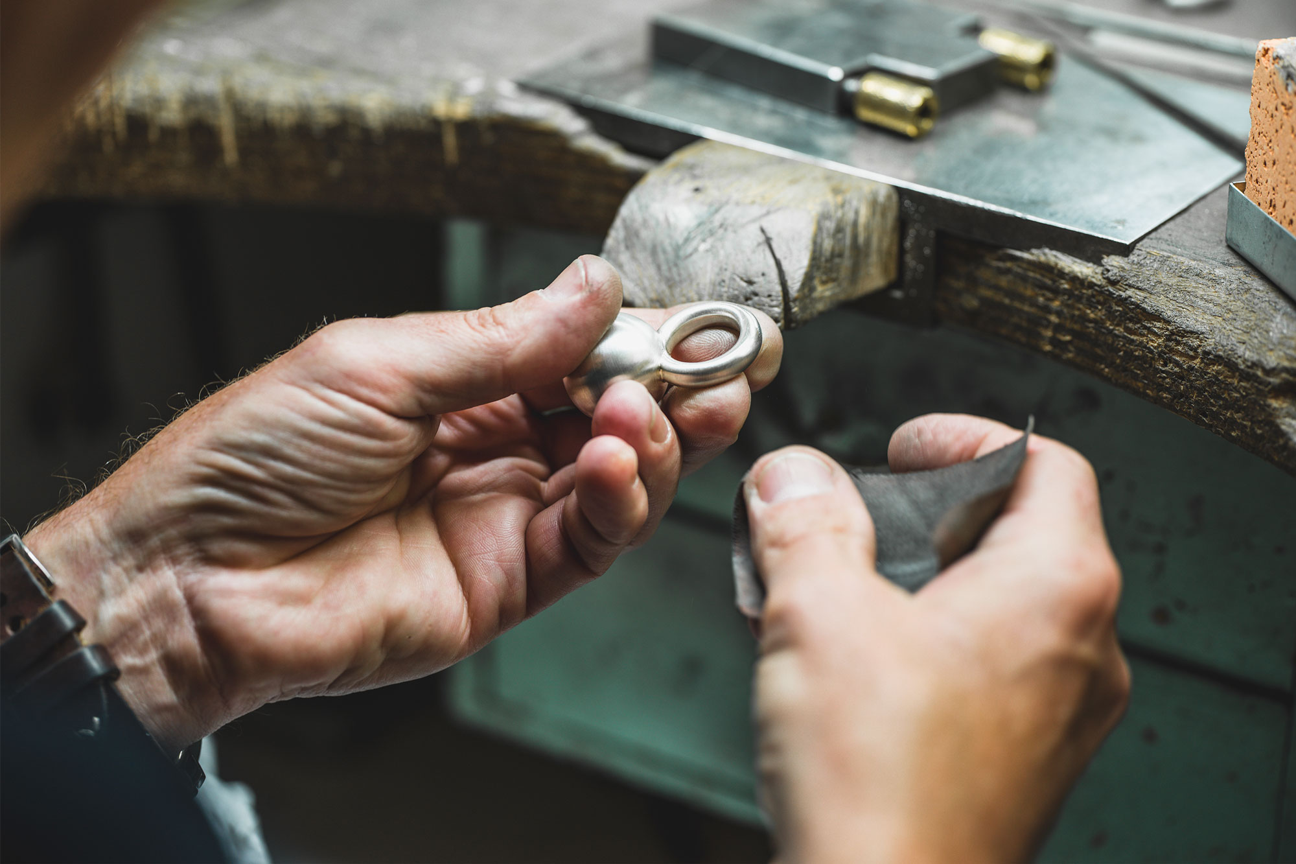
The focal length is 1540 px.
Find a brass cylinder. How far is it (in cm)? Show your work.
Pixel: (895, 104)
Opposite edges: (855, 91), (936, 117)
Size in pixels = √((936 − 855)² + (117 − 91)²) = 85 px
Physical size ≈ 2.4 cm
Depth = focal length × physical size ÷ size in pixels = 1540 × 2.4 ÷ 85 = 43.5 cm
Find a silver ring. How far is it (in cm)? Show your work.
Pixel: (715, 363)
Opposite edges: (661, 362), (759, 323)
Size in pixels = √((759 − 661)² + (362 − 323)²) = 105 px
Physical size ≈ 2.5 cm
Depth = focal length × physical size ÷ size in pixels = 1540 × 2.5 ÷ 105 = 36.7 cm
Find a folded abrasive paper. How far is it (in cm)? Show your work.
Pixel: (907, 519)
Opposite edges: (733, 576), (1016, 478)
Size in pixels = √((1016 − 733)² + (576 − 478)²) = 299 px
Physical size ≈ 6.3 cm
Depth = focal length × physical size ÷ size in pixels = 1540 × 6.3 ÷ 299 = 32.4 cm
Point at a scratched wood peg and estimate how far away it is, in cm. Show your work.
Pixel: (753, 233)
Opposite edges: (610, 230), (898, 238)
Size in pixels = √((898 − 610)² + (238 − 230)²) = 288 px
Physical size ≈ 7.5 cm
Depth = focal length × physical size ÷ size in pixels = 1540 × 7.5 ÷ 288 = 40.1 cm
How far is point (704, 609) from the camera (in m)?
0.566
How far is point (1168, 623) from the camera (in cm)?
47.4
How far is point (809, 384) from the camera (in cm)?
50.6
